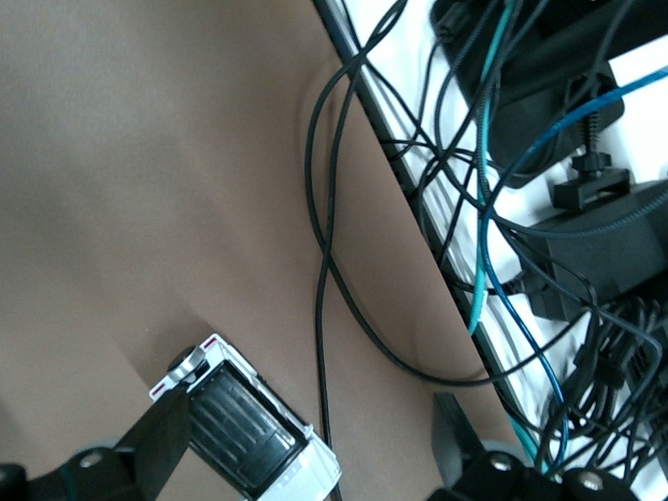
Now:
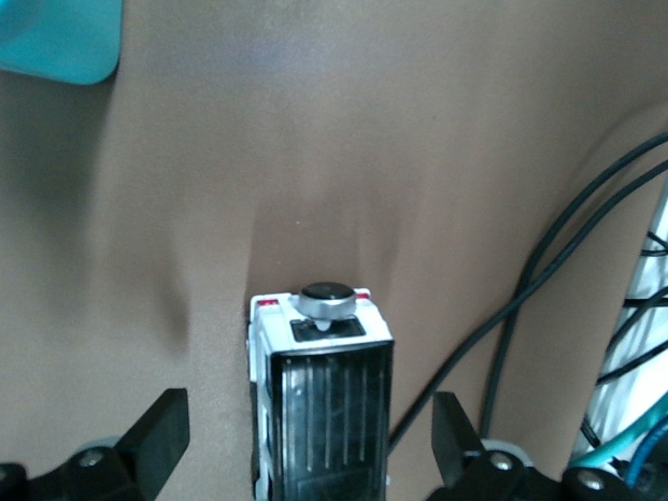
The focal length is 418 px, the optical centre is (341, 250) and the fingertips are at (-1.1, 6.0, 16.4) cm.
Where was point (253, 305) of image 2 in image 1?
[151, 396]
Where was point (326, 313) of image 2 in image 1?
[187, 371]
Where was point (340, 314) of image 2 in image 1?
[195, 365]
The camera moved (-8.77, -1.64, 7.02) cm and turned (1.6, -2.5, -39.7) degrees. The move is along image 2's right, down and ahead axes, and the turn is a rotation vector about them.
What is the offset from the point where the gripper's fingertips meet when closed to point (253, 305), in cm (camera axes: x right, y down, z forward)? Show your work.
In image 1: (151, 396)
Lens distortion: small
Without the rotation = (151, 396) rotated by (-1.6, 2.5, 39.7) degrees = (118, 258)
Parallax in x = 118 - 253 = -135 px
Pixels from centre = 118 - 341 = -223 px
Depth = (focal length * move right - pixels from centre * move ahead) / parallax = (418 * (-8.77) - (-223) * 7.02) / (-135) = (-3665.86 - (-1565.46)) / (-135) = -2100.4 / (-135) = 15.6 cm
Right of the camera = (x - centre x) * depth / focal length = (253 - 341) * 15.6 / 418 = -3.3 cm
Down from the camera = (y - centre y) * depth / focal length = (305 - 250) * 15.6 / 418 = 2.1 cm
Offset = (right, down, depth) - fingertips = (-3.3, 2.1, 15.6) - (-1.1, 6.0, 16.4) = (-2.2, -3.9, -0.8) cm
Would closing now pinch that exact spot? no
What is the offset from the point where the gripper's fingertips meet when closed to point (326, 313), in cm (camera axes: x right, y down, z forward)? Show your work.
In image 1: (187, 371)
Lens distortion: small
Without the rotation = (187, 371) rotated by (-1.6, 2.5, 39.7) degrees = (161, 261)
Parallax in x = 161 - 326 = -165 px
Pixels from centre = 161 - 341 = -180 px
Depth = (focal length * move right - pixels from centre * move ahead) / parallax = (418 * (-8.77) - (-180) * 7.02) / (-165) = (-3665.86 - (-1263.6)) / (-165) = -2402.26 / (-165) = 14.6 cm
Right of the camera = (x - centre x) * depth / focal length = (326 - 341) * 14.6 / 418 = -0.5 cm
Down from the camera = (y - centre y) * depth / focal length = (313 - 250) * 14.6 / 418 = 2.2 cm
Offset = (right, down, depth) - fingertips = (-0.5, 2.2, 14.6) - (-1.1, 6.0, 16.4) = (0.6, -3.8, -1.8) cm
Would closing now pinch that exact spot? no
